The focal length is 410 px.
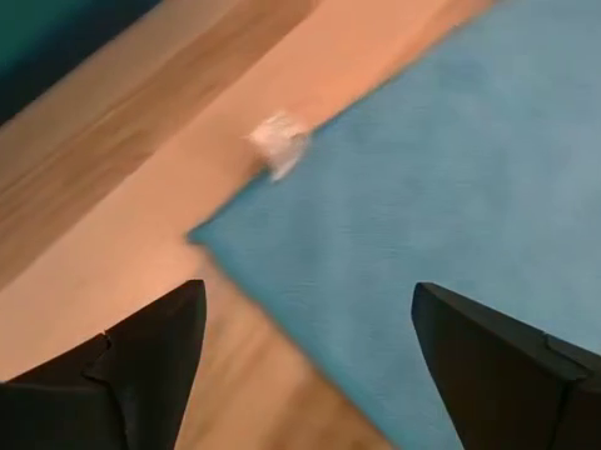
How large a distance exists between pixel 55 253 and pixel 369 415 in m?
0.127

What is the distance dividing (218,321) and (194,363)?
0.167ft

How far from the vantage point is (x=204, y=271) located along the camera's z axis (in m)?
0.149

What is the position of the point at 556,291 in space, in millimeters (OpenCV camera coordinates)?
(106, 28, 173)

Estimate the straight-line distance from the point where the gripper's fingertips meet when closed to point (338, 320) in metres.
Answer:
0.047

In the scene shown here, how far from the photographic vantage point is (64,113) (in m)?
0.159

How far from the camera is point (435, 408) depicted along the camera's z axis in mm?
149

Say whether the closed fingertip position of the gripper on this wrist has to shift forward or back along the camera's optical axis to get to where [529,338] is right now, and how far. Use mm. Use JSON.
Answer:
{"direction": "back", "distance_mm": 35}

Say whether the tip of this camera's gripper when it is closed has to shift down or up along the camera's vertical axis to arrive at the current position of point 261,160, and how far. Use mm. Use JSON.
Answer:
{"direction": "up", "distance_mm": 47}

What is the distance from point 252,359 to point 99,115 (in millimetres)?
115

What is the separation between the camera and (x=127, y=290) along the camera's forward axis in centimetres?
14.2

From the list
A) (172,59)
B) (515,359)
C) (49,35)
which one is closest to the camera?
(515,359)

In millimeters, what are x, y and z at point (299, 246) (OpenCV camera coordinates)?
(-1, 9, 159)

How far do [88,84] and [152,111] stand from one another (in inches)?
1.16

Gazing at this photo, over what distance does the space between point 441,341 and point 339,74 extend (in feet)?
0.448

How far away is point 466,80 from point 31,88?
191 mm

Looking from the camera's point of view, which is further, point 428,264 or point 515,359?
point 428,264

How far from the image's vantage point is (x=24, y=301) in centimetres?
13.4

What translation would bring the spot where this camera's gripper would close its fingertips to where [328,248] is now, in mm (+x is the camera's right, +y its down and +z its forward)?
(7, -11, 51)

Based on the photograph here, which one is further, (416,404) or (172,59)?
(172,59)

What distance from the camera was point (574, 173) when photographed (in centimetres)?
19.4

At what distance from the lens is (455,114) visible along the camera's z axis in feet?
0.634

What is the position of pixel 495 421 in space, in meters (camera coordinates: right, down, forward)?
(0.036, 0.036, 0.076)

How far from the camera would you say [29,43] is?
0.443ft

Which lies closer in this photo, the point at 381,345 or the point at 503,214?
the point at 381,345

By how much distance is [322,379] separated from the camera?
14.5cm

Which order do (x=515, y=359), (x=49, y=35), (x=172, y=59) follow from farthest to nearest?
(x=172, y=59)
(x=49, y=35)
(x=515, y=359)
